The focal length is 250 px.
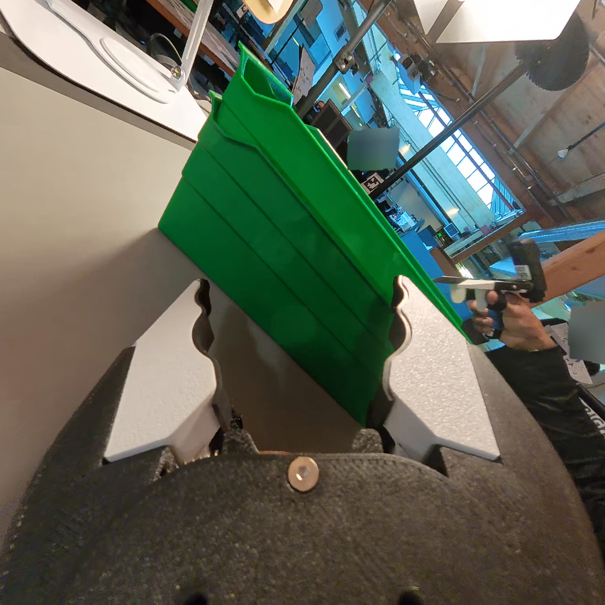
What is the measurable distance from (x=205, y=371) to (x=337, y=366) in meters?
0.158

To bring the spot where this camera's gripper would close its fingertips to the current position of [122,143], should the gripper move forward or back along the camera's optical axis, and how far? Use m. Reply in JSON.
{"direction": "forward", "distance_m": 0.068}

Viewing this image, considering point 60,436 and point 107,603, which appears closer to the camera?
point 107,603

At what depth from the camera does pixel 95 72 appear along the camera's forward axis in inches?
9.50

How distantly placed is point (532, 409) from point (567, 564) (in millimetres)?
608

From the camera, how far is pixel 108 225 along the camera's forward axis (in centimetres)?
16.5

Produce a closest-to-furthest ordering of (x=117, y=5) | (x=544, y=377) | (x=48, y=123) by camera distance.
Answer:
(x=48, y=123), (x=544, y=377), (x=117, y=5)

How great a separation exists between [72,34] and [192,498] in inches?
16.24

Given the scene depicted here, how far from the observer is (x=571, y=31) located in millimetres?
1016

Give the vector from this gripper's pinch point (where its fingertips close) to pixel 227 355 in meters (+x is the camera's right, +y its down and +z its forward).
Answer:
(-0.053, 0.053, 0.027)

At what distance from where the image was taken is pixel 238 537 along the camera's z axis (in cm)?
4.3

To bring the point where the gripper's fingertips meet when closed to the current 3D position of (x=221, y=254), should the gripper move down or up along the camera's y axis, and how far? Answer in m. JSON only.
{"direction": "up", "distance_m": 0.020}

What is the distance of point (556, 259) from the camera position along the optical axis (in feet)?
4.872

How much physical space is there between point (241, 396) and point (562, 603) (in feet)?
0.506

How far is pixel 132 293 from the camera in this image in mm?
152

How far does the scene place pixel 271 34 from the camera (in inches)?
187.01

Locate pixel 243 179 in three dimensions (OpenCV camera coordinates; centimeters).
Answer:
(-3.7, -7.7, 15.8)

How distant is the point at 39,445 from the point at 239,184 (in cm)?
15.5

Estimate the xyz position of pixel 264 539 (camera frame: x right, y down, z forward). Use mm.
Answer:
(-6, 39, 42)

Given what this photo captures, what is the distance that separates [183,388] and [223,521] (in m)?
0.037

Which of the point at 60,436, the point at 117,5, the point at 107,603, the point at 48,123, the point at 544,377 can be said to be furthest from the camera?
the point at 117,5

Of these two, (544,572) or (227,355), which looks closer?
(544,572)

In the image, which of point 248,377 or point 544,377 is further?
point 544,377

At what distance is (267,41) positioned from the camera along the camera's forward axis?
15.832ft

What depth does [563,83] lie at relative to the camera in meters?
1.187

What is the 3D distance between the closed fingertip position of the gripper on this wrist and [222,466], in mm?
114

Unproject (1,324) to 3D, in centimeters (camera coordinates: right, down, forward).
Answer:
(-12.2, 0.9, 10.3)
